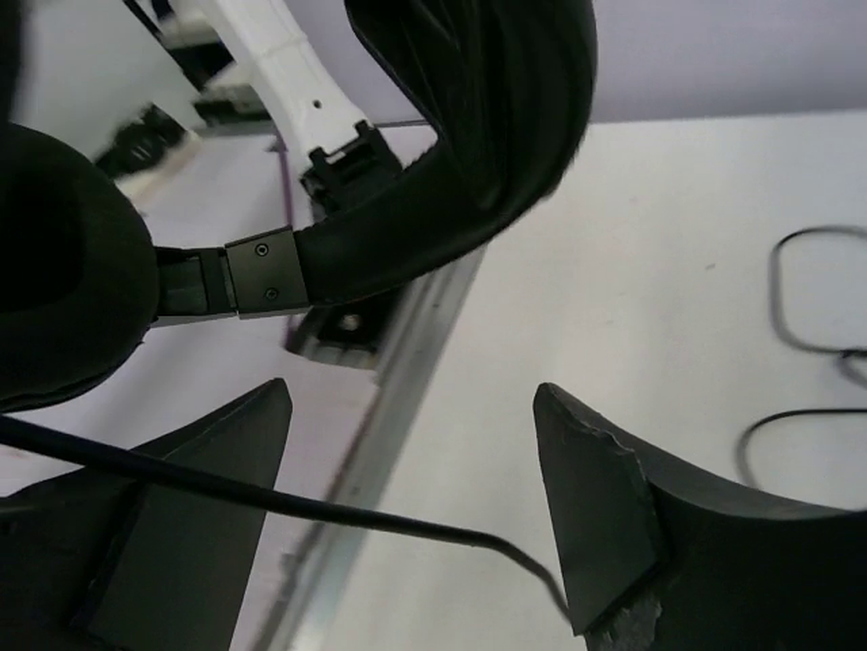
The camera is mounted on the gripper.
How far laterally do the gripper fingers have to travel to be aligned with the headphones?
right by 2.0 cm

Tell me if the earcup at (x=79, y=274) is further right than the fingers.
no

